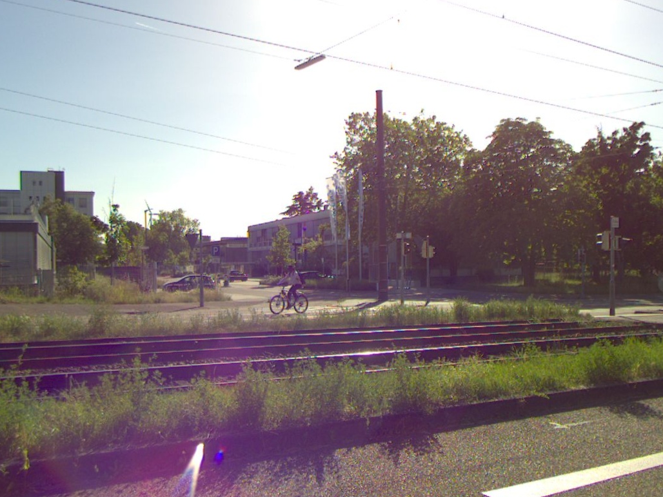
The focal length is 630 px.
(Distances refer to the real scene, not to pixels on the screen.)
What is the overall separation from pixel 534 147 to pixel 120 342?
141 feet

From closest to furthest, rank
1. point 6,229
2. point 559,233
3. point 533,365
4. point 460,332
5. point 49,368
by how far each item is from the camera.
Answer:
1. point 533,365
2. point 49,368
3. point 460,332
4. point 6,229
5. point 559,233

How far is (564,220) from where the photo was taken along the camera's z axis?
48143mm

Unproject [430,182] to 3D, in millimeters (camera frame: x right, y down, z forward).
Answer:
(9456, -6125, 62457)

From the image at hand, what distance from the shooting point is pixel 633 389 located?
7.83 metres

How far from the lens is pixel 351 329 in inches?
559

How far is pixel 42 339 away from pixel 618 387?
9.27 m

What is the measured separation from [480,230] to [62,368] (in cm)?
4235

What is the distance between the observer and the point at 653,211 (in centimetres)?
4684

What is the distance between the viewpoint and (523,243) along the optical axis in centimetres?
4606

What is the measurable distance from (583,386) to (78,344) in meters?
8.04

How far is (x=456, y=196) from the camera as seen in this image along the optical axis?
168 feet

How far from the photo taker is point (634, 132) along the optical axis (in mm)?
48871

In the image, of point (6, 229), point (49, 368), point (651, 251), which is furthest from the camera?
point (651, 251)

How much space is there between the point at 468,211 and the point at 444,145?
54.9 ft

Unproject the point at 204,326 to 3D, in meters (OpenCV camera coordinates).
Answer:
(-2.67, 1.57, 13.10)

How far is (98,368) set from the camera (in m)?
8.06

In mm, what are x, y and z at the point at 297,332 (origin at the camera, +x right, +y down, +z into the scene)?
(-734, 1713, 13389)

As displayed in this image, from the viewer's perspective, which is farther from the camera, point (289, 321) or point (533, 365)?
point (289, 321)

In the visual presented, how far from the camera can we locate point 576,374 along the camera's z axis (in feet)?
25.3

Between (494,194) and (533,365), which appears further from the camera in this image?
(494,194)

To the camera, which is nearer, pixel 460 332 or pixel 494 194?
pixel 460 332

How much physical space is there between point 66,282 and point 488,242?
105 feet
